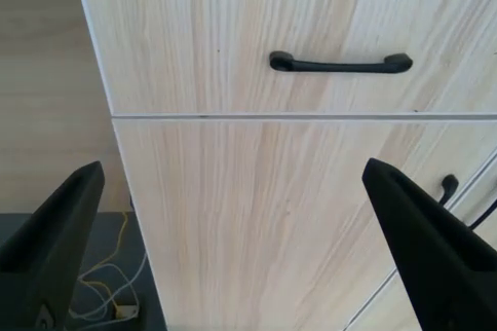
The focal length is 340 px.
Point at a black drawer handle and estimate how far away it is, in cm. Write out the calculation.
Pixel: (342, 68)
Edges: (269, 60), (412, 64)
Apparent span = √((412 - 269)² + (64 - 60)²) = 143 px
True span ≈ 14.4 cm
Distance = focal length × true span / apparent span = 340 × 14.4 / 143 = 34.2 cm
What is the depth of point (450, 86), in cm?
37.3
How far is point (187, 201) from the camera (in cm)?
51.1
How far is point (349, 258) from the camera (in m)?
0.625
